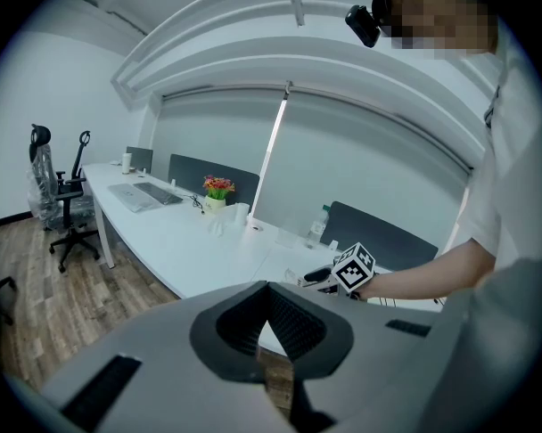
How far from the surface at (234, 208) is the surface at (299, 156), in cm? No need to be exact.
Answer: 63
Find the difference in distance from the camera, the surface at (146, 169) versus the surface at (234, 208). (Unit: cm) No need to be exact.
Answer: 37
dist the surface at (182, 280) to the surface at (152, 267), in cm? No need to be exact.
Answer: 9
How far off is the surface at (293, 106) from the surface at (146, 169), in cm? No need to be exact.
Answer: 145
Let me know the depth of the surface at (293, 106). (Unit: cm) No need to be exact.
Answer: 86
